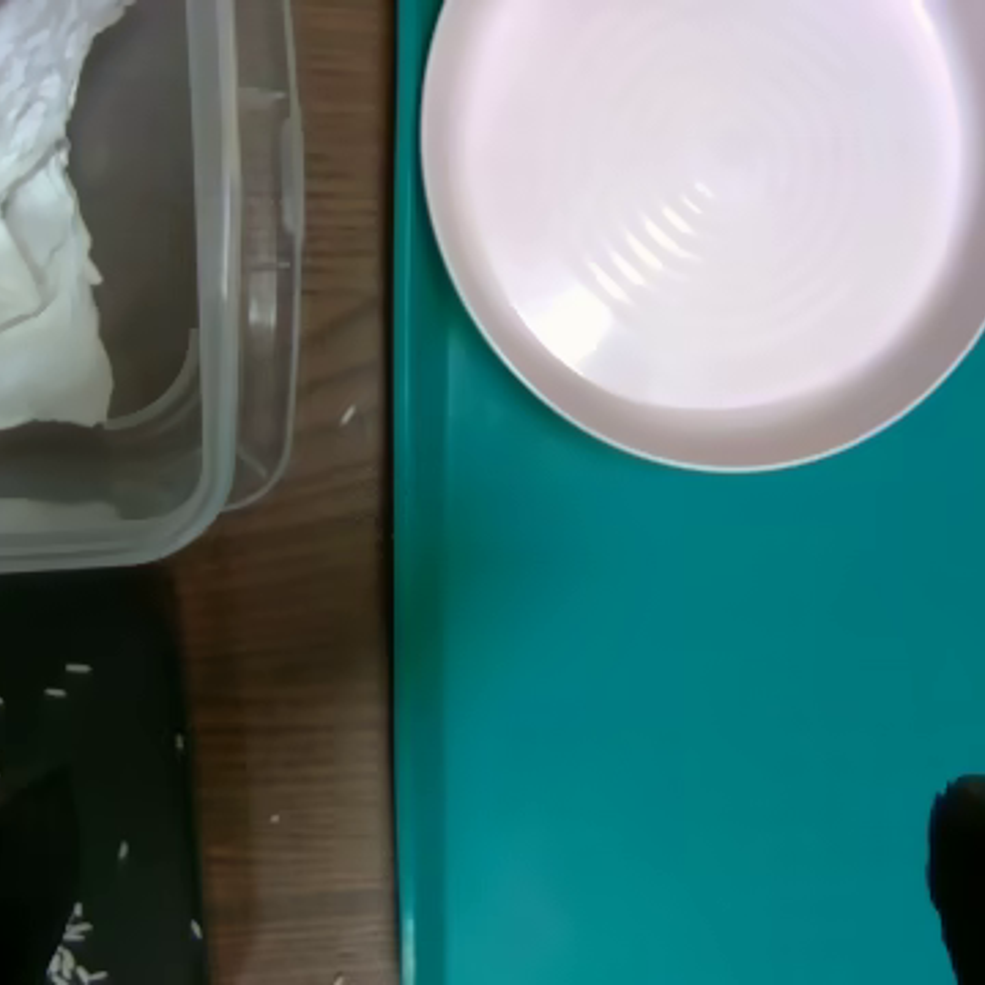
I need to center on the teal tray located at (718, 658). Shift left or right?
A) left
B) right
B

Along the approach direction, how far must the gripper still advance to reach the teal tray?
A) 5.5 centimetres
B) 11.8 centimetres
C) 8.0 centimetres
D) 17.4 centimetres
D

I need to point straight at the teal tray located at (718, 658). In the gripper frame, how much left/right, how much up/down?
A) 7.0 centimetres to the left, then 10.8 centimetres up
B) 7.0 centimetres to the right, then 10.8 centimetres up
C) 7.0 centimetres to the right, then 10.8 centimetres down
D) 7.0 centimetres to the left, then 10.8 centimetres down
C

